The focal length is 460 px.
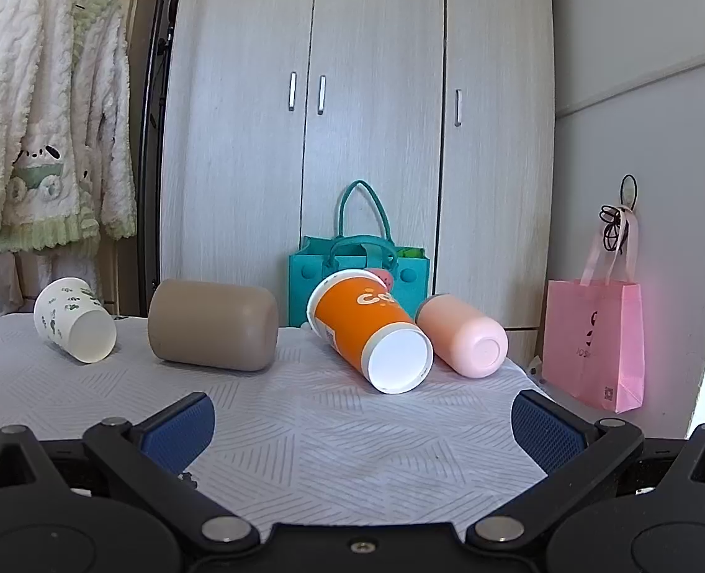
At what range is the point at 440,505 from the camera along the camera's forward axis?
0.734 ft

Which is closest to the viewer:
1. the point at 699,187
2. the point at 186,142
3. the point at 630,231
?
the point at 699,187

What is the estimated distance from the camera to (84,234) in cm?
79.8

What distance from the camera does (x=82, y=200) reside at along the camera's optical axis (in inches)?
31.12

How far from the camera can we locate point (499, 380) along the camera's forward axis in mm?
411

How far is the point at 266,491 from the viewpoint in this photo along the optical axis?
226mm

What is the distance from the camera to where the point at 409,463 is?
10.52 inches

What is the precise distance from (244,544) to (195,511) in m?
0.011

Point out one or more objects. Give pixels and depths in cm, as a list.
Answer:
- three-door wardrobe (368,107): 109.2 cm

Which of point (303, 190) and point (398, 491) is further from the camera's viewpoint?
point (303, 190)

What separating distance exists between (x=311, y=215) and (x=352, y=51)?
431 mm

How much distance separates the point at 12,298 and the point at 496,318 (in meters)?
1.428

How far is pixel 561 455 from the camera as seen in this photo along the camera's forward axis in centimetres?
9.2

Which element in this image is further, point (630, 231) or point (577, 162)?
point (577, 162)

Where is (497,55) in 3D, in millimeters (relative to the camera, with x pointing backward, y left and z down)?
(-1118, -397, -638)

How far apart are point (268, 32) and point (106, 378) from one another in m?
0.974

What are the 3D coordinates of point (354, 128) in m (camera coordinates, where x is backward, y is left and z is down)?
(-1.095, -0.003, -0.388)

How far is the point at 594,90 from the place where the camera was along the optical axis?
3.327 ft
